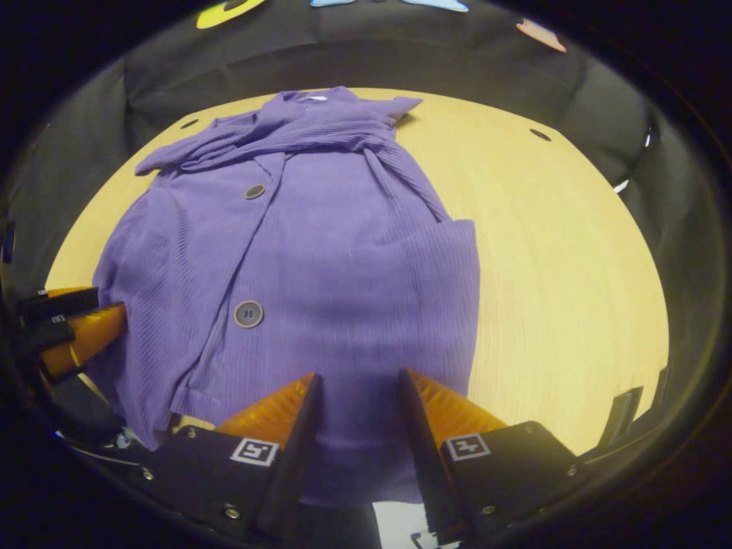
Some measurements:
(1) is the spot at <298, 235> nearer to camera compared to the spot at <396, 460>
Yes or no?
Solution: No.
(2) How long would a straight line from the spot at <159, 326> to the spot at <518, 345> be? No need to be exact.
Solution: 265 mm.
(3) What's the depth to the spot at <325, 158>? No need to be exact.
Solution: 239 mm.
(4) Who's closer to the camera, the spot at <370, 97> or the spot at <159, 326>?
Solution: The spot at <159, 326>.
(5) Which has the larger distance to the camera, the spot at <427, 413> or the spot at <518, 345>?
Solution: The spot at <518, 345>.
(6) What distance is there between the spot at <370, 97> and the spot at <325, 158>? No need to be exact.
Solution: 359 mm.
